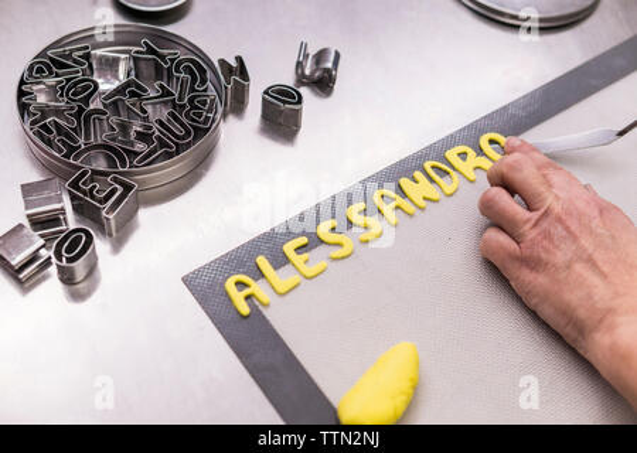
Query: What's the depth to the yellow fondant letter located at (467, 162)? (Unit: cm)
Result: Maybe 52.3 centimeters.
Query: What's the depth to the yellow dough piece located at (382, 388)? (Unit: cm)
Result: Maybe 43.4 centimeters.
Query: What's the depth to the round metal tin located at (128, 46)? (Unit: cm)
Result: Maybe 53.0 centimeters.
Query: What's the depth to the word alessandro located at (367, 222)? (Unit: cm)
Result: Maybe 49.2 centimeters.
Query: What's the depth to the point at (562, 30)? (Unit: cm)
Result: Maybe 58.7 centimeters.
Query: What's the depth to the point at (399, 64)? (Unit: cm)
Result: Maybe 56.0 centimeters.
